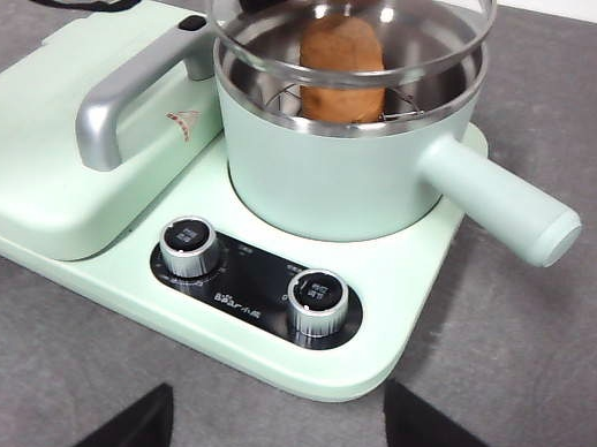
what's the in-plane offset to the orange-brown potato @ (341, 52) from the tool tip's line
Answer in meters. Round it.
right: 0.04 m and up: 0.08 m
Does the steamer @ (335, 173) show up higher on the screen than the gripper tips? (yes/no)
yes
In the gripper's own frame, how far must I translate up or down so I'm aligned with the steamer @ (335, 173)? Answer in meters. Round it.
up: 0.02 m
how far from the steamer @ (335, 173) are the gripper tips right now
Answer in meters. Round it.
around 0.18 m
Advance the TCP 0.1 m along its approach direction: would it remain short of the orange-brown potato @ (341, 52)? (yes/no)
yes
